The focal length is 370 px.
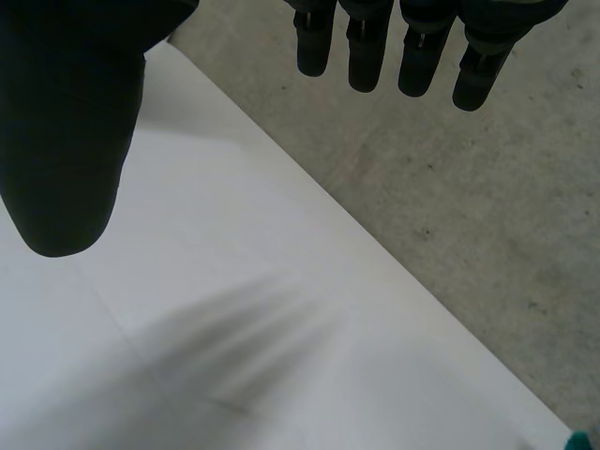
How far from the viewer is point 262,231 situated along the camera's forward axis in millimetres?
464

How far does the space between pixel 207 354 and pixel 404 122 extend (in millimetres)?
557

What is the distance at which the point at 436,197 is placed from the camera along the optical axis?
66.0 cm

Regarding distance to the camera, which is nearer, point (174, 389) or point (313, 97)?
point (174, 389)

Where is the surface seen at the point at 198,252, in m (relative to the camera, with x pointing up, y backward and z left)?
(-0.030, -0.356, 0.095)

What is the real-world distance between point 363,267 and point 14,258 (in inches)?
17.56

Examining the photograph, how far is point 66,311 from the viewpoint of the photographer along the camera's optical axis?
0.233 metres

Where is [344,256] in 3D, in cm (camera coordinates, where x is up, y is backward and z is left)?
(-5.2, -56.4, -7.3)

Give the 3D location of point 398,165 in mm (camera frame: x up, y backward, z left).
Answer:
(105, -688, -190)

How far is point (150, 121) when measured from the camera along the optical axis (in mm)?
517

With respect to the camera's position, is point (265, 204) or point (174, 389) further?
point (265, 204)

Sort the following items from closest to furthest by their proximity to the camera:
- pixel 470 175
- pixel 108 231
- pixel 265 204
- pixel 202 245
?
pixel 108 231 < pixel 202 245 < pixel 265 204 < pixel 470 175

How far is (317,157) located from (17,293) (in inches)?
24.18

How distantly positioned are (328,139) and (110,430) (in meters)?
0.644

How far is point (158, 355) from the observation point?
24.8 cm

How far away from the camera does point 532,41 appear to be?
56.8 centimetres

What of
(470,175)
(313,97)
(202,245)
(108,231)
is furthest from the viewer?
(313,97)

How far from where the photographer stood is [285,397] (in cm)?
28.8

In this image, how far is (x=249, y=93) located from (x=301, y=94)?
0.444 feet

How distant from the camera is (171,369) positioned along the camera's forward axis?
9.68 inches

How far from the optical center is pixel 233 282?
0.354 meters

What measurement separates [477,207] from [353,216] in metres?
0.226

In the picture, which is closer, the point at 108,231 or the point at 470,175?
the point at 108,231
